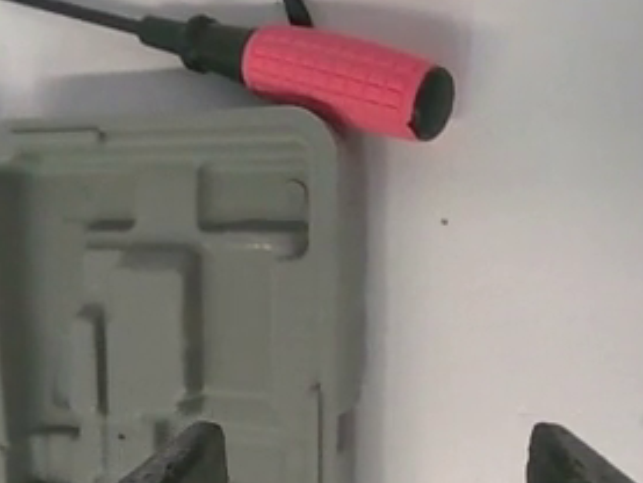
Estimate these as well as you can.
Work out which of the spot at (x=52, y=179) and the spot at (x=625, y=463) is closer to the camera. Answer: The spot at (x=625, y=463).
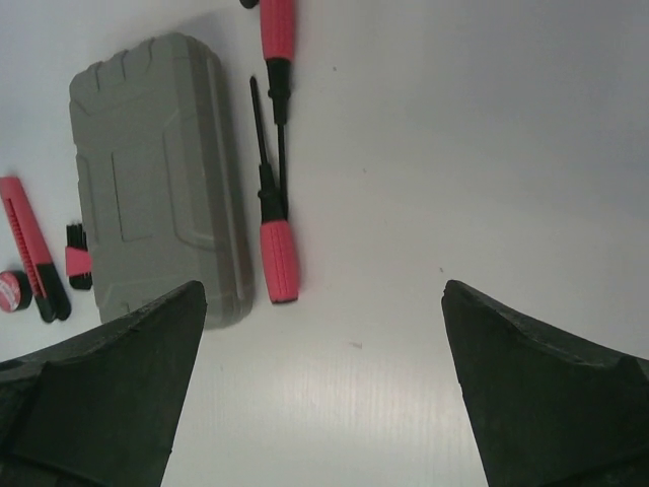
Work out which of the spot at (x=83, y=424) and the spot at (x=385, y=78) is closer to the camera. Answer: The spot at (x=83, y=424).
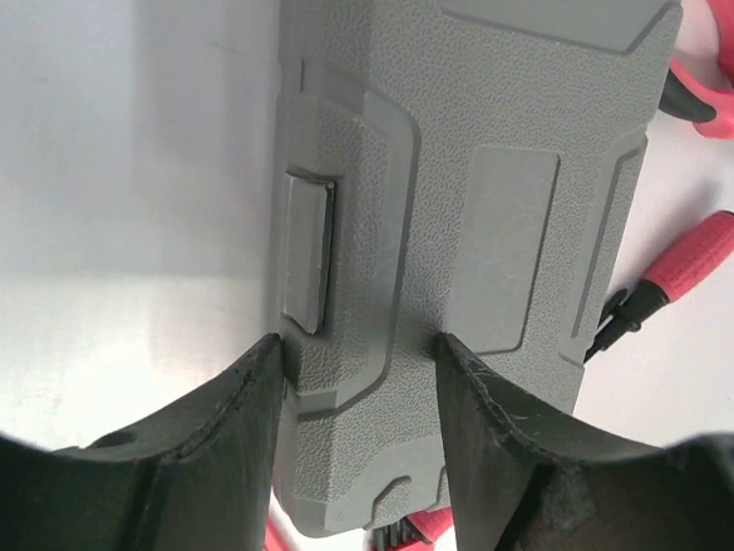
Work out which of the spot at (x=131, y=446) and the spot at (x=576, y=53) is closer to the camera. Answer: The spot at (x=131, y=446).
